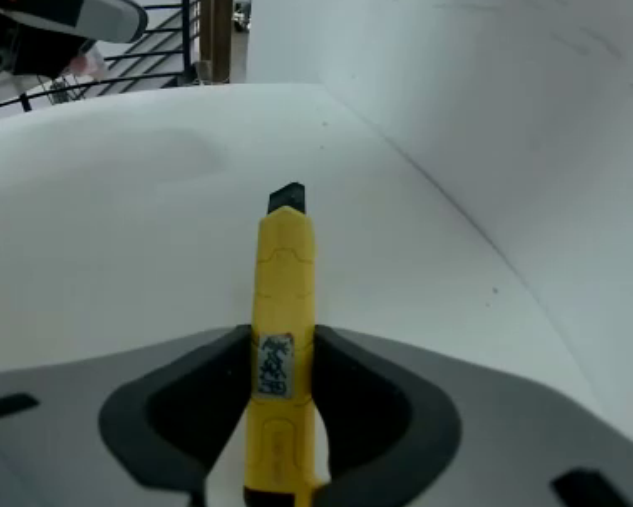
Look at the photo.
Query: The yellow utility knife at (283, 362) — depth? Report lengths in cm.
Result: approx. 10.9 cm
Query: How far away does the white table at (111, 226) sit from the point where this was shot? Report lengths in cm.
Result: approx. 15.9 cm
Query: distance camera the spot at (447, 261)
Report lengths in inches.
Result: approx. 8.5 in
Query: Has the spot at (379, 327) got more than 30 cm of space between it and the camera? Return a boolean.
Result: false
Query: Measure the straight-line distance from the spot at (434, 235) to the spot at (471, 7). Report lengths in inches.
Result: approx. 9.1 in
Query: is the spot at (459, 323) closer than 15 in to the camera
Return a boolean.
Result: true
